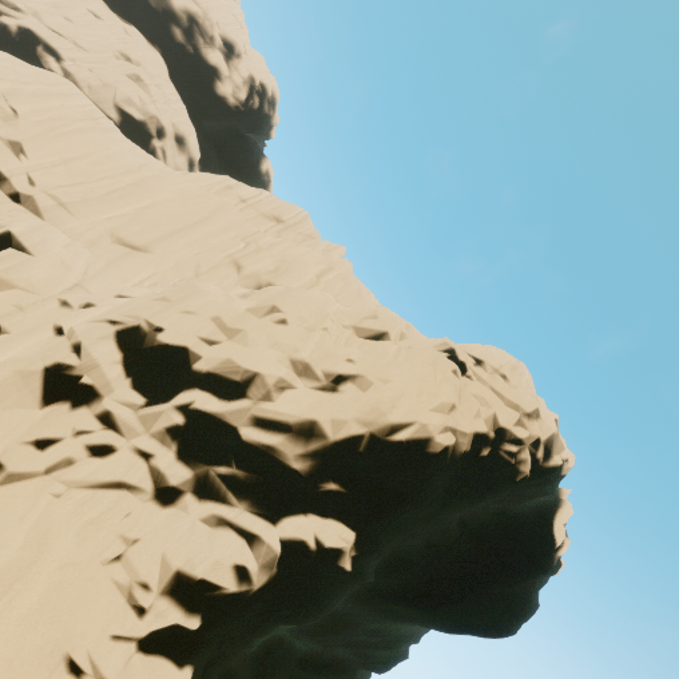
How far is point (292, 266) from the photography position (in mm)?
24484

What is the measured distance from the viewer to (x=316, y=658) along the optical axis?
2381 centimetres

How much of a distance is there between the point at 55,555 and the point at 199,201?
22689 mm

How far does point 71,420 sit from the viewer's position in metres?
13.4

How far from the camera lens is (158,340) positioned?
46.7 feet

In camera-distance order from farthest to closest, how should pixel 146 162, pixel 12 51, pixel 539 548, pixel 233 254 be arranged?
1. pixel 12 51
2. pixel 146 162
3. pixel 233 254
4. pixel 539 548

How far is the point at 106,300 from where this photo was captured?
1565 cm

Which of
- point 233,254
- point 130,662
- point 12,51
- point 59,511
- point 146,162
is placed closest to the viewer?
point 130,662

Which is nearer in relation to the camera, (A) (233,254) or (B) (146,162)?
(A) (233,254)

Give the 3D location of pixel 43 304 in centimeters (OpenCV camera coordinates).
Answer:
(-984, -124, 1480)

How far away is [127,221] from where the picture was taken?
2234 cm

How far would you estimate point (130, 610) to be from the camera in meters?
11.4

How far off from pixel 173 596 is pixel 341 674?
16888 mm

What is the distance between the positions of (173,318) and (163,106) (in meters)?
65.7

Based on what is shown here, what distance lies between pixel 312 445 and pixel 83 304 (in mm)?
9420

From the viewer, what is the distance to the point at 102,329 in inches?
567

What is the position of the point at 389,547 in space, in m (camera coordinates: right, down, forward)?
(1.69, 6.79, 14.45)

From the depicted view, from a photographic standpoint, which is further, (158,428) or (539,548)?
(539,548)

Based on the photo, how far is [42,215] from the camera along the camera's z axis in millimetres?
19415

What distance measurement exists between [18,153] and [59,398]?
45.5ft

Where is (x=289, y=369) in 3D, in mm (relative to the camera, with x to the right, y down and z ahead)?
(-1614, 944, 14267)

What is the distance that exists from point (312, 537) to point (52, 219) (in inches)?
701

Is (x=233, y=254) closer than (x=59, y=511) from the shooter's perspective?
No
